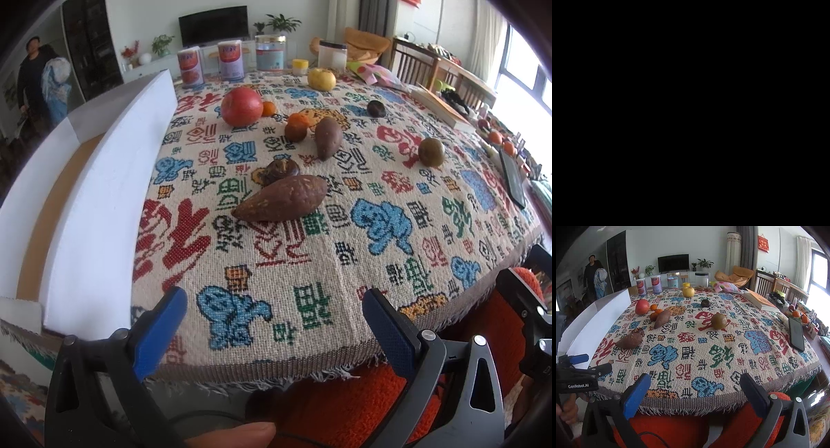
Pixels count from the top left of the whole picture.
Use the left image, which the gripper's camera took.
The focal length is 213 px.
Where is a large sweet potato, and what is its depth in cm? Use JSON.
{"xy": [280, 203], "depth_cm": 18.1}
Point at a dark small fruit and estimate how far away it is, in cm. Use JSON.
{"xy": [375, 108], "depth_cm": 33.0}
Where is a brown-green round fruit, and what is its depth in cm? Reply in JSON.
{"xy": [432, 152], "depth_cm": 24.0}
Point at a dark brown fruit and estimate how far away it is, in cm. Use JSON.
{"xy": [279, 168], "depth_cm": 21.8}
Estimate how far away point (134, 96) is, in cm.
32.1
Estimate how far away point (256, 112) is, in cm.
28.2
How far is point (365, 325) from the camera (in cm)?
14.8
